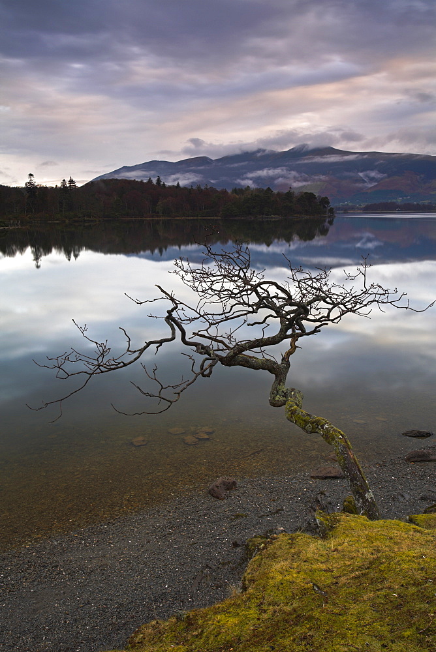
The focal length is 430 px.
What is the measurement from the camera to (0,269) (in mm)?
56375

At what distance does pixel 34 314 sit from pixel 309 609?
108 ft

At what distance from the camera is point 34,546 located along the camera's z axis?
976 centimetres

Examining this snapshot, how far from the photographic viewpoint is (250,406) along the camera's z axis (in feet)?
56.4

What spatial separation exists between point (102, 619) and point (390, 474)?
8641 mm

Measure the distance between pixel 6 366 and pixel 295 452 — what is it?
52.9ft

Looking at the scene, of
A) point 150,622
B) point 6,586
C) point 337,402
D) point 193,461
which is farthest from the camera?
point 337,402

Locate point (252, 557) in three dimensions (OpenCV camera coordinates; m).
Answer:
(0.68, 4.61, 8.54)

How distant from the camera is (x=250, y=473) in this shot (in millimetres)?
12570

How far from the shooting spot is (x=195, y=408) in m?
17.2

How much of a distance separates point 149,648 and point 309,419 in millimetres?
5039

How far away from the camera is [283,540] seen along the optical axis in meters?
7.96

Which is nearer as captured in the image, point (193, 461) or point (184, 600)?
point (184, 600)

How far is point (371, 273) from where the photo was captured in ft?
166

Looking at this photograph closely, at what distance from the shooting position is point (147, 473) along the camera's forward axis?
501 inches

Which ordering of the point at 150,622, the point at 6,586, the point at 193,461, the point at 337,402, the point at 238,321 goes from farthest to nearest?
the point at 238,321 → the point at 337,402 → the point at 193,461 → the point at 6,586 → the point at 150,622

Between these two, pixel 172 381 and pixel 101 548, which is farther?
pixel 172 381

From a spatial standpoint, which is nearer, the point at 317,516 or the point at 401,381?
the point at 317,516

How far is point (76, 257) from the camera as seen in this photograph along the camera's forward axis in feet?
235

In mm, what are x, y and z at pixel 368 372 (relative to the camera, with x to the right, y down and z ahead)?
(7412, 2299, 21125)

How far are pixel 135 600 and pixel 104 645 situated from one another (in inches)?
40.2

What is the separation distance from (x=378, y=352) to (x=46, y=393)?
1767 cm

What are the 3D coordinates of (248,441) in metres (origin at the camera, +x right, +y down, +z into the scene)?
(1.02, 3.89, 14.40)
